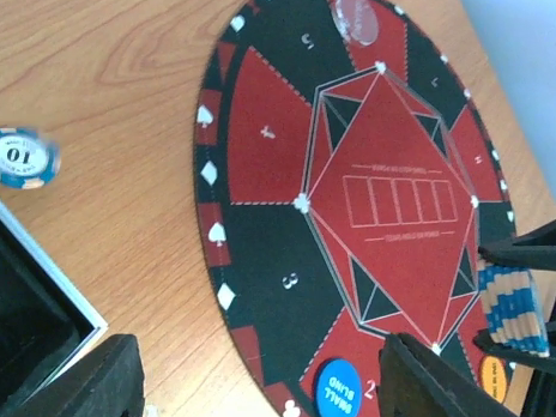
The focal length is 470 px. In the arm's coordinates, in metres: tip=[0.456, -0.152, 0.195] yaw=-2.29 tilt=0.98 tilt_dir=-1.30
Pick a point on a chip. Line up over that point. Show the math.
Chip: at (14, 157)
Spot straight below the gripper: (49, 358)
Error right in the picture ≈ -0.023 m
Error up in the picture ≈ 0.098 m
Picture right, in the arm's axes = (cos(yaw), sin(yaw)) = (cos(-2.29), sin(-2.29)) = (-0.659, -0.752)
Picture up, in the arm's axes = (-sin(yaw), cos(yaw)) = (0.752, -0.659)
Move = error right * picture right + error up * picture up = -0.023 * (-0.659, -0.752) + 0.098 * (0.752, -0.659) = (0.089, -0.047) m
Target = tip + move = (0.456, -0.152) + (0.089, -0.047) = (0.545, -0.199) m
Length of the move = sqrt(0.089^2 + (-0.047)^2) = 0.101 m
Lined up already (within 0.02 m)? 0.101 >= 0.02, so no
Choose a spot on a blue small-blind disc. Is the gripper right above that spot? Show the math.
Blue small-blind disc: at (340, 388)
Spot straight below the gripper: (49, 358)
Error right in the picture ≈ 0.222 m
Error up in the picture ≈ -0.022 m
Picture right, in the arm's axes = (cos(yaw), sin(yaw)) = (cos(-2.29), sin(-2.29)) = (-0.659, -0.752)
Picture up, in the arm's axes = (-sin(yaw), cos(yaw)) = (0.752, -0.659)
Move = error right * picture right + error up * picture up = 0.222 * (-0.659, -0.752) + (-0.022) * (0.752, -0.659) = (-0.163, -0.152) m
Target = tip + move = (0.456, -0.152) + (-0.163, -0.152) = (0.293, -0.304) m
Length of the move = sqrt((-0.163)^2 + (-0.152)^2) = 0.223 m
Lined up (within 0.02 m)? 0.223 >= 0.02, so no
